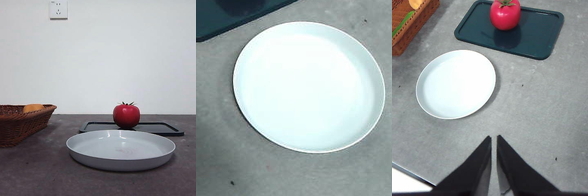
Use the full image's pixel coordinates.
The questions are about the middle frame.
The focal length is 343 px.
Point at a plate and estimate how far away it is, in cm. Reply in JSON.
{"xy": [308, 85], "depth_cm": 43.2}
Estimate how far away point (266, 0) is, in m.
0.477
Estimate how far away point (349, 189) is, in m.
0.389
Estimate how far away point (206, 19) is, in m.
0.451
